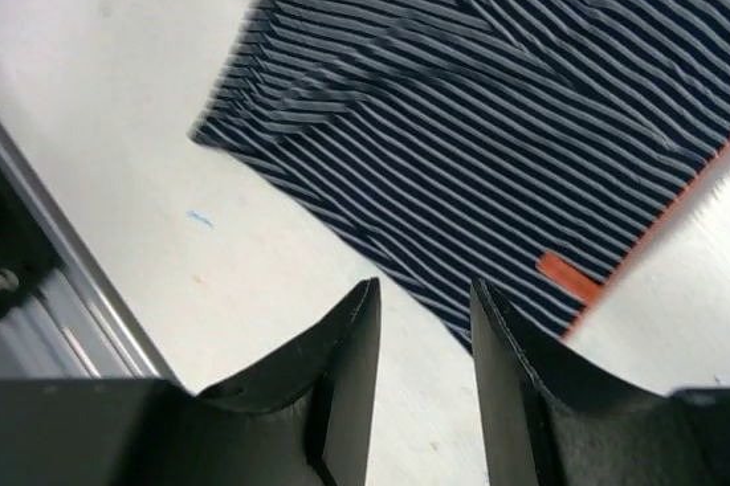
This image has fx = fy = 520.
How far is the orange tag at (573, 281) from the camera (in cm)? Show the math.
Actual size ≈ 3.2 cm
Endpoints: (539, 258), (597, 298)
Apparent size = √((597 - 539)² + (298 - 258)²) = 70 px
Depth = focal length × actual size / apparent size = 520 × 3.2 / 70 = 23.8 cm
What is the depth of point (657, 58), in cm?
22.2
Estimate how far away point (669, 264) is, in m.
0.230
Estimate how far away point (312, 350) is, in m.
0.088
